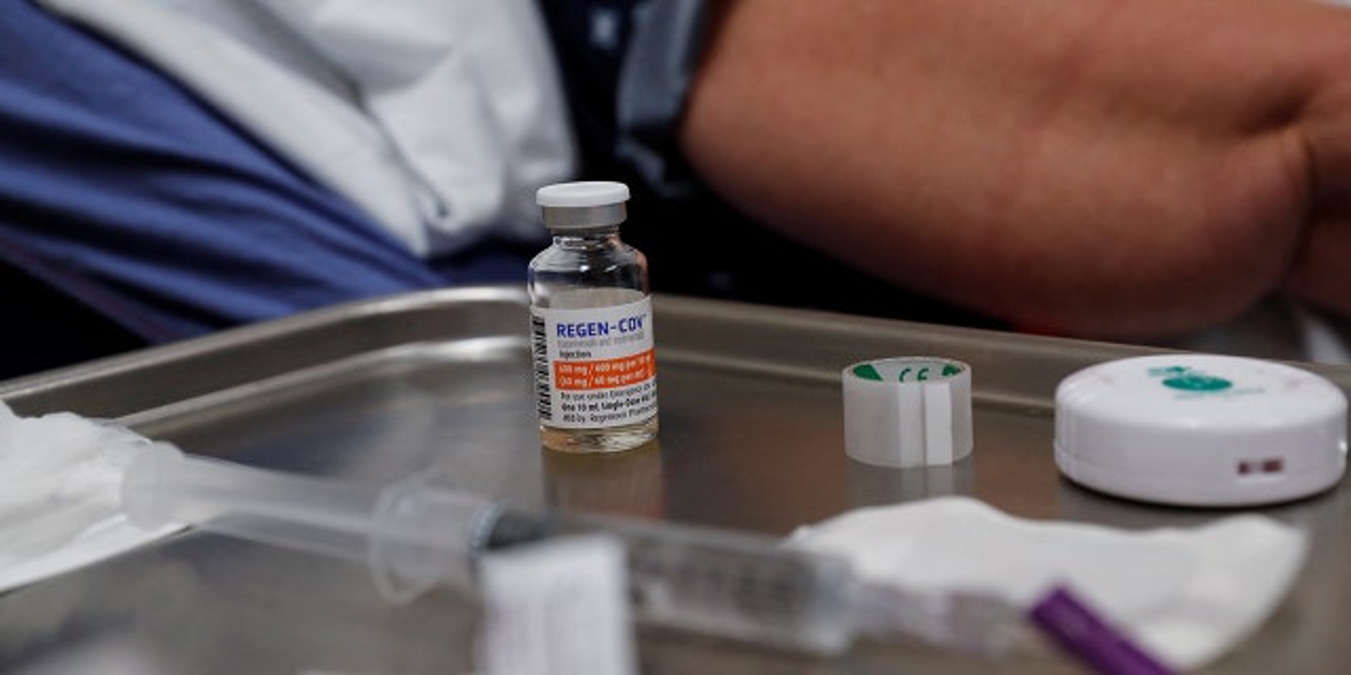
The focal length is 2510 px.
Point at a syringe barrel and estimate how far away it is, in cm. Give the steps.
Pixel: (718, 583)
Opposite edges: (499, 519), (853, 616)
Size in the image = √((853 - 499)² + (616 - 519)²) = 367 px
True size ≈ 6.4 cm
Distance = focal length · true size / size in the image = 2510 · 6.4 / 367 = 43.8 cm
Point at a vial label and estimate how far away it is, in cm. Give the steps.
Pixel: (594, 365)
Opposite edges: (539, 406), (651, 325)
Size in the image = √((651 - 539)² + (406 - 325)²) = 138 px
True size ≈ 3.0 cm
Distance = focal length · true size / size in the image = 2510 · 3.0 / 138 = 54.6 cm
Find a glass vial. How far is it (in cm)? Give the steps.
Pixel: (592, 323)
Opposite edges: (581, 182), (600, 450)
Size in the image = √((600 - 581)² + (450 - 182)²) = 269 px
True size ≈ 5.8 cm
Distance = focal length · true size / size in the image = 2510 · 5.8 / 269 = 54.1 cm
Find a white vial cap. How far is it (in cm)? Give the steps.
Pixel: (583, 205)
Opposite edges: (537, 203), (628, 201)
Size in the image = √((628 - 537)² + (203 - 201)²) = 91 px
True size ≈ 2.0 cm
Distance = focal length · true size / size in the image = 2510 · 2.0 / 91 = 55.2 cm
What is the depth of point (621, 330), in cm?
54.3
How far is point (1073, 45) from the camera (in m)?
0.643
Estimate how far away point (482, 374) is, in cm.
62.2
